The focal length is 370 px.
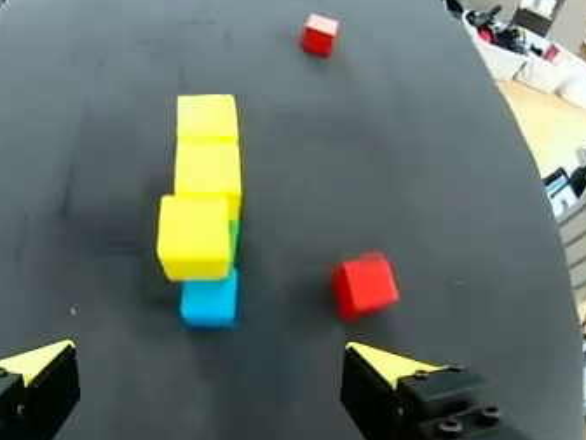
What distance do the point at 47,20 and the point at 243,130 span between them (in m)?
0.319

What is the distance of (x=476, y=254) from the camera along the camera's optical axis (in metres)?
0.283

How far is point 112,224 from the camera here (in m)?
0.241

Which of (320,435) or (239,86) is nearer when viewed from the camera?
(320,435)

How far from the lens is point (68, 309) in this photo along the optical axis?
207mm

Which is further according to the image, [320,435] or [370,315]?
[370,315]

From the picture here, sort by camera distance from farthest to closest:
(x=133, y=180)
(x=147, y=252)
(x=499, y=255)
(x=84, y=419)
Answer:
(x=499, y=255) > (x=133, y=180) > (x=147, y=252) > (x=84, y=419)

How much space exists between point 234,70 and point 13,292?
27.4 cm

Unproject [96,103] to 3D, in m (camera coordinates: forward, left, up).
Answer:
(0.286, 0.174, 0.107)

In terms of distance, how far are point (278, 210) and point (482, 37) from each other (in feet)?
6.229

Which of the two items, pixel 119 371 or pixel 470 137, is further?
pixel 470 137

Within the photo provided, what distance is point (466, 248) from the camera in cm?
28.3

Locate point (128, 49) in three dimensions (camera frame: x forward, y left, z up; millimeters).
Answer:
(324, 163, 179)

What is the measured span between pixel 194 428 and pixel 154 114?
24.8cm

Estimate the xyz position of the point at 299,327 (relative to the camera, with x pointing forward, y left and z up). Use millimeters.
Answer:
(234, -6, -70)

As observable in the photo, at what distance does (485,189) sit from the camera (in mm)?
316

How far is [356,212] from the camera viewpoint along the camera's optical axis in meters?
0.279

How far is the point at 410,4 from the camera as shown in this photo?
45.4cm

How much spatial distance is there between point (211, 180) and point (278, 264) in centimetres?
10.0

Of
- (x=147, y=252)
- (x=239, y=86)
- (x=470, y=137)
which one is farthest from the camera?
(x=470, y=137)

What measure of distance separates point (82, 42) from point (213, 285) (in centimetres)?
32.0

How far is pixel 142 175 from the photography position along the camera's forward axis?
262mm

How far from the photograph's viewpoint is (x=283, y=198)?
10.78 inches
